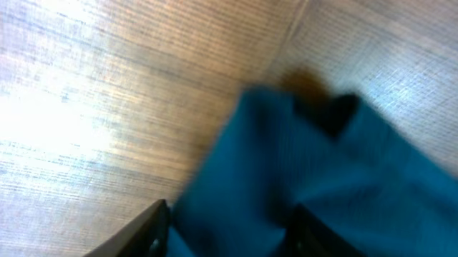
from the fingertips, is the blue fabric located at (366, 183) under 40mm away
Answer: No
